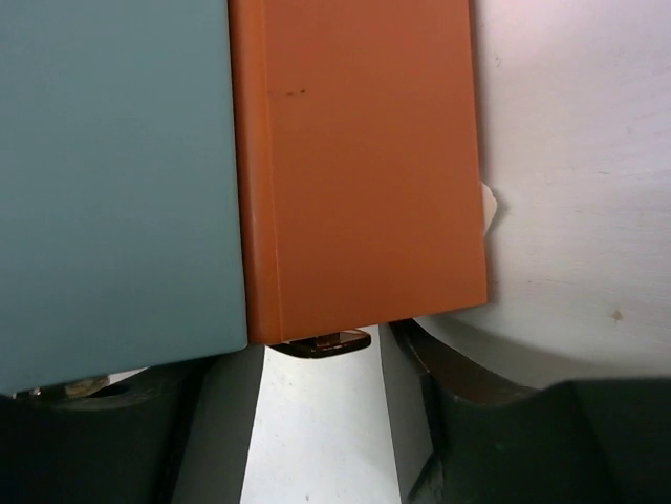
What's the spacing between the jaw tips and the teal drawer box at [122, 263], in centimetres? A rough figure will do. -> 9
